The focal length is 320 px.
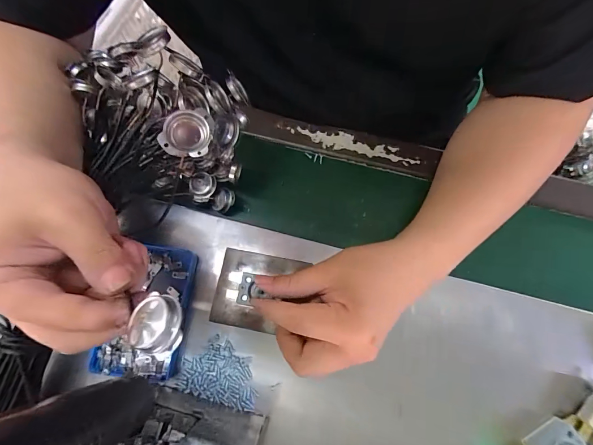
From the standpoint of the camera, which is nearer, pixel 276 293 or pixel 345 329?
pixel 345 329

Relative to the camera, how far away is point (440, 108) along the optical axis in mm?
328

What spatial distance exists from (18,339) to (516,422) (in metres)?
0.410

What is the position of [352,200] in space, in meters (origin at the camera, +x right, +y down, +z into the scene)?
(0.060, -0.024, 0.348)

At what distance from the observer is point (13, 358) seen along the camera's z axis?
0.814ft

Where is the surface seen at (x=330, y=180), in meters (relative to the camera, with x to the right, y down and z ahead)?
(0.037, -0.046, 0.355)

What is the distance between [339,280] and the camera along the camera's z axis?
0.769ft

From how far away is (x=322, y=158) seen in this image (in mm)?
360

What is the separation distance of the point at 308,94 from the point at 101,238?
0.840 ft

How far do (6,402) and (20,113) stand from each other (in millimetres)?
219

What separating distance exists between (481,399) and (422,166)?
0.230m

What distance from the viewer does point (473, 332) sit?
317 millimetres

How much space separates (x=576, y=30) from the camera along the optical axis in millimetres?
237

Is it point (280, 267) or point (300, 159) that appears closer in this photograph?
point (280, 267)

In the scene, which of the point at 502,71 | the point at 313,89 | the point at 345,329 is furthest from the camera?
the point at 313,89

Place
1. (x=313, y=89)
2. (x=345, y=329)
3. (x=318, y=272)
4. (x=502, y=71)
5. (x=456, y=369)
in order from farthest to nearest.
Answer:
(x=313, y=89) → (x=456, y=369) → (x=502, y=71) → (x=318, y=272) → (x=345, y=329)

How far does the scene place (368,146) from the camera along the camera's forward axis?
0.361 meters

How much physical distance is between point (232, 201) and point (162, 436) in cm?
20.0

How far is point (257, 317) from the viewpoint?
10.74 inches

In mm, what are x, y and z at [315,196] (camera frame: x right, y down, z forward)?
(20, -28, 350)

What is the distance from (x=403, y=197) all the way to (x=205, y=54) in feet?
0.808

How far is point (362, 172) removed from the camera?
0.357m

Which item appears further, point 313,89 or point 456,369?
point 313,89
